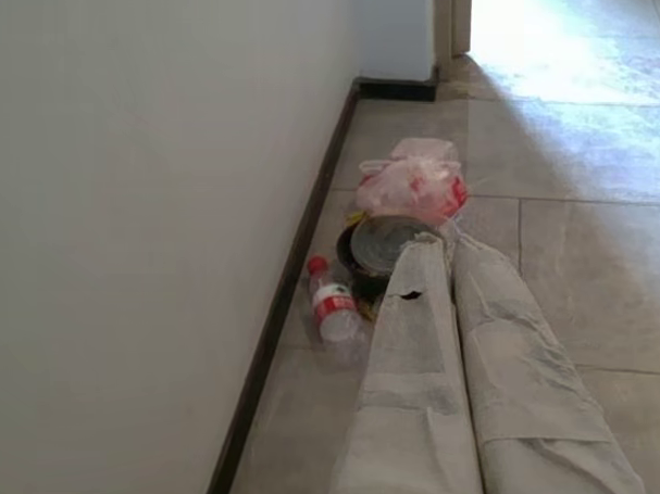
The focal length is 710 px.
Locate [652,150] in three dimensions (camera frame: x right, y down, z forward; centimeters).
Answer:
(63.6, -19.0, 136.8)

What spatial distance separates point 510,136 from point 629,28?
0.633 metres

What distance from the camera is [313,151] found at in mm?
1257

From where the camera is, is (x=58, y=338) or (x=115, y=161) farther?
(x=115, y=161)

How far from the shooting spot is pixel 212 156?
2.630ft

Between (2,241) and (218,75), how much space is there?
397 millimetres

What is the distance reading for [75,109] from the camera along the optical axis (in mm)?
540

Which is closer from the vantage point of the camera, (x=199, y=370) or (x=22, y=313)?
(x=22, y=313)

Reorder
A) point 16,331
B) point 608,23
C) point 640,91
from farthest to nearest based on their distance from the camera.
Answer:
point 608,23 > point 640,91 > point 16,331

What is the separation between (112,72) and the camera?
0.586m

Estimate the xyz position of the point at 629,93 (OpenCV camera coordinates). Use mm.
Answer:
(661, -337, 1546)

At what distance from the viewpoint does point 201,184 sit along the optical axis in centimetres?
77.7

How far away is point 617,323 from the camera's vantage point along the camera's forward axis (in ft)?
3.346

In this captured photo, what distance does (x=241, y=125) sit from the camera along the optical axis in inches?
35.19

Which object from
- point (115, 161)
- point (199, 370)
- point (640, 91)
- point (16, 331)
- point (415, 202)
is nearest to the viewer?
point (16, 331)

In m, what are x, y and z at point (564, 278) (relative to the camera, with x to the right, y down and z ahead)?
(0.374, 0.051, 1.107)

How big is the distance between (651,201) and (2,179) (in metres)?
1.105

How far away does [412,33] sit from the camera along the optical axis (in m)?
1.524

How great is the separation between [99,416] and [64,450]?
1.91 inches

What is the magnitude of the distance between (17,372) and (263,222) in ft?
1.801

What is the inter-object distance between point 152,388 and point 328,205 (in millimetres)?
696

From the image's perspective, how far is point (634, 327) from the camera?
1012 millimetres

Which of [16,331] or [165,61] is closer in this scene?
[16,331]
